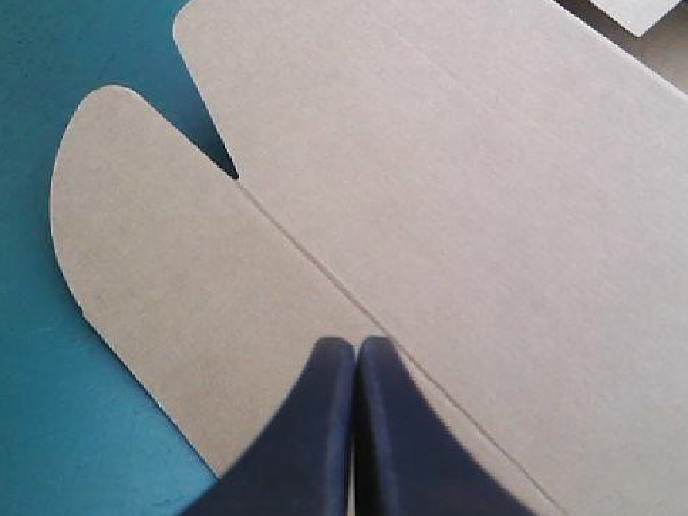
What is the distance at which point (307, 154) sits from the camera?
1.125 ft

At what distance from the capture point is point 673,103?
0.321 meters

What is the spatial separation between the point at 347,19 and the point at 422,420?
0.298 meters

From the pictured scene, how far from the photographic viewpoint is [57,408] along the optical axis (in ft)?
1.078

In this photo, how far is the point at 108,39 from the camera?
0.434 meters

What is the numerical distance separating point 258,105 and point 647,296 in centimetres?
20.3

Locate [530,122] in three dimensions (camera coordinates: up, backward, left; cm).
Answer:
(6.4, -33.1, -8.9)

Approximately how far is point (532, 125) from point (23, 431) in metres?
0.271

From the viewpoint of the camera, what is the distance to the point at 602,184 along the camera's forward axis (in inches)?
12.61

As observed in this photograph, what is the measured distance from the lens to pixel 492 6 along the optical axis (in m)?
0.345

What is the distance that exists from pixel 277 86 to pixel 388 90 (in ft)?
0.186

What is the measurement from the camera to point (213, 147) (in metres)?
0.406

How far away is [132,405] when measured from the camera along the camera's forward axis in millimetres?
333

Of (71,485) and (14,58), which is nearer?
(71,485)

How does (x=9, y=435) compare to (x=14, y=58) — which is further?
(x=14, y=58)

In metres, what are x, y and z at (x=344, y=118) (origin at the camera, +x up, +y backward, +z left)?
(0.069, -0.344, 0.000)

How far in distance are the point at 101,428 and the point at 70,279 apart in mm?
77

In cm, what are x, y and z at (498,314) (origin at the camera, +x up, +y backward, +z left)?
(-2.5, -31.6, -6.9)

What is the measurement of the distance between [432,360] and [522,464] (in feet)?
0.181

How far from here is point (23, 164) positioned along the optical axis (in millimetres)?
385
